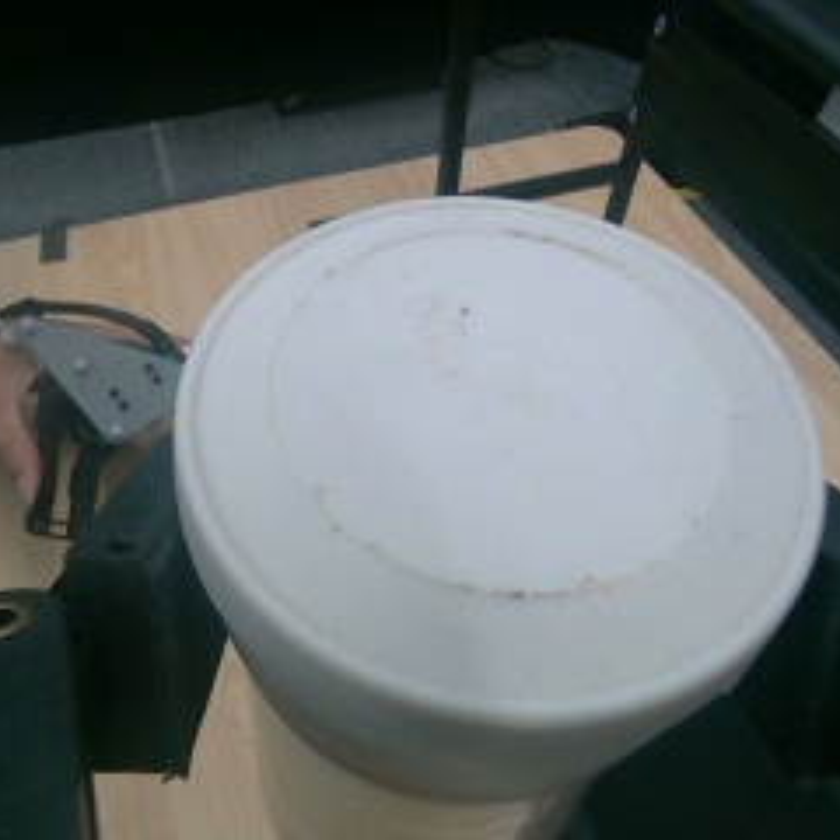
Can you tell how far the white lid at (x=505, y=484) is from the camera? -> 6.4 centimeters
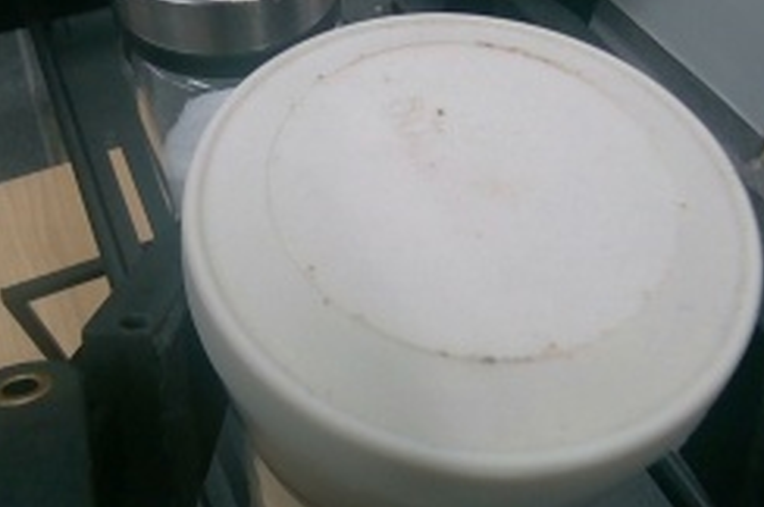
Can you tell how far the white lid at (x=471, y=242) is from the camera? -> 6.6 centimeters
